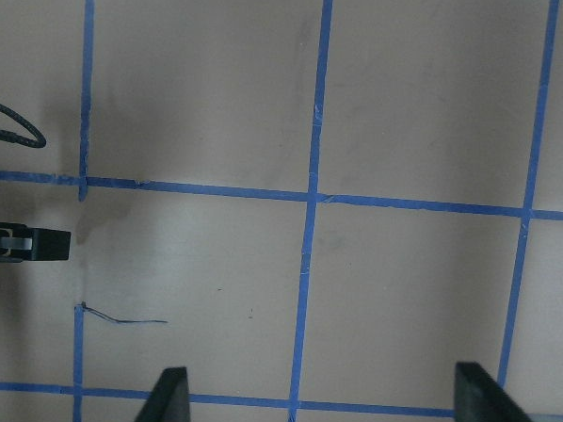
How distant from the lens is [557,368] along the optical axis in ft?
1.643

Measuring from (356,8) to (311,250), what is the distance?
10.19 inches

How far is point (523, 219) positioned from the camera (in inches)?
18.95

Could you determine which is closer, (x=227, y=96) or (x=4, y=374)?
(x=227, y=96)

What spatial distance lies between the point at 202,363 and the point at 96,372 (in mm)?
121

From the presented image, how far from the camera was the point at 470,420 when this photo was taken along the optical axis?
0.131 meters

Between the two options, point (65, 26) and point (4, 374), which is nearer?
point (65, 26)

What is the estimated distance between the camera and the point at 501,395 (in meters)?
0.120

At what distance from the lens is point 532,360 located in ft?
1.639

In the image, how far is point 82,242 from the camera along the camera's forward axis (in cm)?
48.0

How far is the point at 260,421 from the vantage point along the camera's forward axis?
0.505 metres

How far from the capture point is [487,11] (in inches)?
17.96

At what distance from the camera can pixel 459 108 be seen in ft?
1.533

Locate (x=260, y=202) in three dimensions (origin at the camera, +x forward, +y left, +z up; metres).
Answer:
(0.477, 0.023, 0.009)

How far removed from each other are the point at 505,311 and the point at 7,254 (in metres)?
0.501

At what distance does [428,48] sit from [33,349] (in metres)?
0.545

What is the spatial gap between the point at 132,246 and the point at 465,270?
0.370 m

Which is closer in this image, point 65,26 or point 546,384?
point 65,26

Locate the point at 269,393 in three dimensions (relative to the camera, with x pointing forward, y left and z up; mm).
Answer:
(501, 14, -210)

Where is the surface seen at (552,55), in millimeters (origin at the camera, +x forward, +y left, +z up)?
(462, -287, 166)

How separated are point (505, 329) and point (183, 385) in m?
0.464
